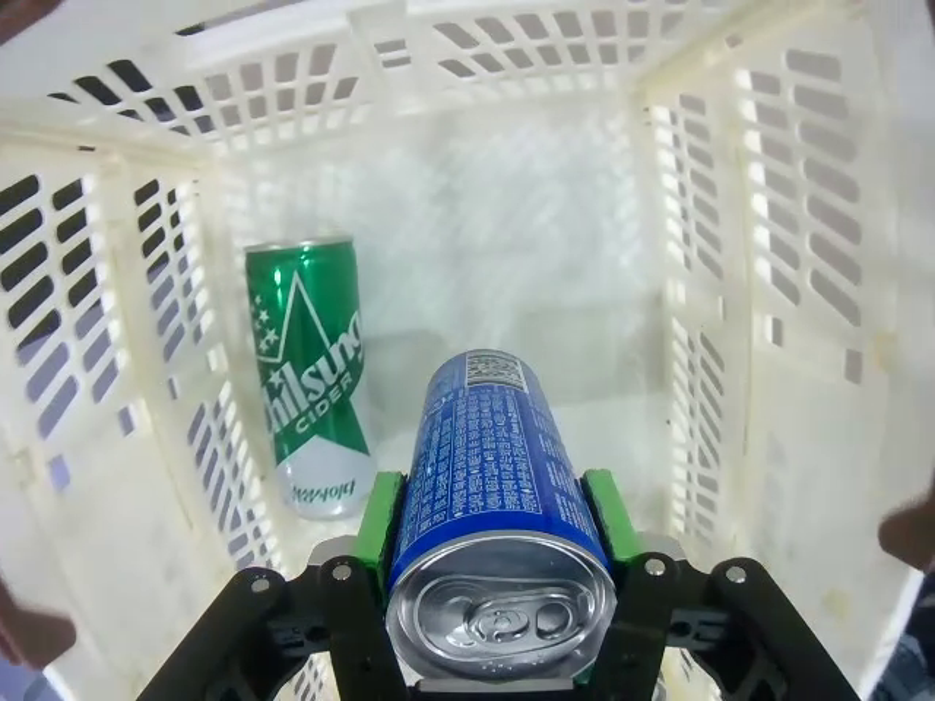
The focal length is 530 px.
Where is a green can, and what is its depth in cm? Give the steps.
Position in the image: (310, 373)
Endpoints: (261, 385), (362, 375)
Apparent size = sqrt((362 - 261)^2 + (385 - 375)^2) = 101 px
True size: about 4.7 cm
Depth = focal length * true size / apparent size = 530 * 4.7 / 101 = 24.7 cm
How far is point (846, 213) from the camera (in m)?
0.113
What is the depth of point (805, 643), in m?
0.071
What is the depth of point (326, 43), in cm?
12.8
